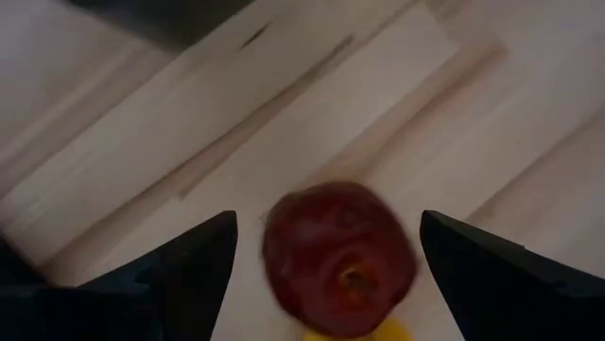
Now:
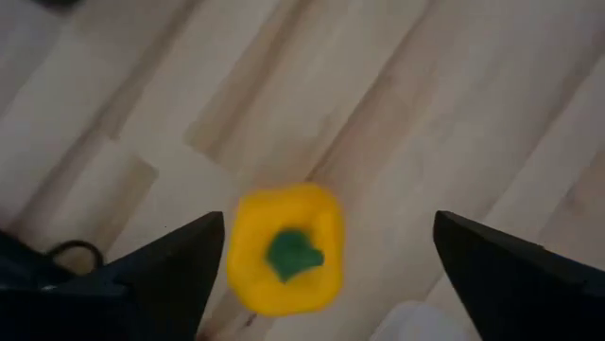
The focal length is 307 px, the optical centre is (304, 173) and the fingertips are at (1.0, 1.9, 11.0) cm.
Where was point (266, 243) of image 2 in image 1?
out of view
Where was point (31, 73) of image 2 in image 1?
[118, 105]
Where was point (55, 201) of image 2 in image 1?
[99, 249]
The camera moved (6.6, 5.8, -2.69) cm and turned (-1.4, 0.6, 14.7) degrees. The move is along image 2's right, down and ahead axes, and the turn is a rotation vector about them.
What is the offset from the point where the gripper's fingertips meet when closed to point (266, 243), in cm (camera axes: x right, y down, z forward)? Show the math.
In image 1: out of view, so can't triangulate
Depth ~ 16.6 cm
Right of the camera = (x - centre x) * depth / focal length = (266 - 304) * 16.6 / 307 = -2.1 cm
Down from the camera = (y - centre y) * depth / focal length = (243 - 173) * 16.6 / 307 = 3.8 cm
From the fingertips = (right, down, depth) - fingertips = (-2.1, 3.8, 16.6) - (1.0, 1.9, 11.0) = (-3.1, 1.9, 5.6) cm
Between the fingers? no
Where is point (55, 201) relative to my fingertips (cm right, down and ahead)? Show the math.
In image 1: (99, 249)
Lens distortion: small
With the camera's turn undone = (99, 249) rotated by (1.4, -0.6, -14.7) degrees = (121, 291)
Disparity in y = 291 - 201 = 90 px
Pixels from centre = 291 - 173 = 118 px
Depth = (focal length * move down - pixels from centre * move ahead) / disparity = (307 * 5.8 - 118 * (-2.69)) / 90 = (1780.6 - (-317.42)) / 90 = 2098.02 / 90 = 23.3 cm
Right of the camera ~ -19.2 cm
Down from the camera ~ 2.1 cm
From the fingertips = (right, down, depth) - fingertips = (-19.2, 2.1, 23.3) - (1.0, 1.9, 11.0) = (-20.2, 0.2, 12.3) cm
Between the fingers? no
